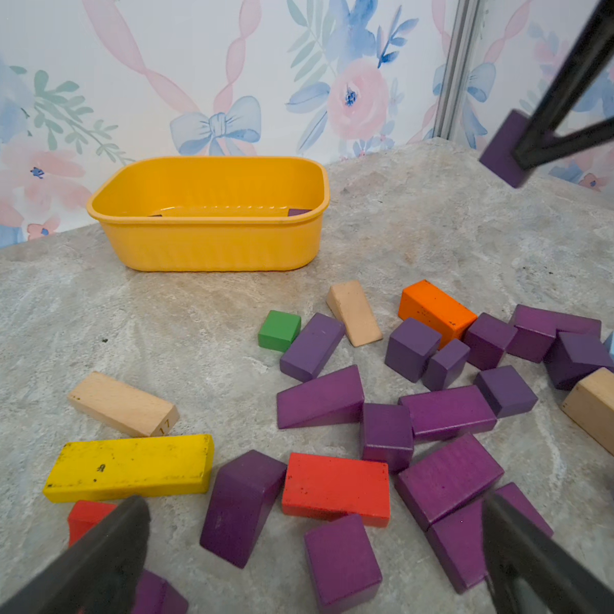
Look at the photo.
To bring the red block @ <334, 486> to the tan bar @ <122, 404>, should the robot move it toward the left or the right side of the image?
left
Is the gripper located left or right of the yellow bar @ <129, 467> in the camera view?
right
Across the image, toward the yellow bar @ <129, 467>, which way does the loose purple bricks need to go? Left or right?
left
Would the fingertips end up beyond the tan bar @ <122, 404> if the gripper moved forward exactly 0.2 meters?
yes
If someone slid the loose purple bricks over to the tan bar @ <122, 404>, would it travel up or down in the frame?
up
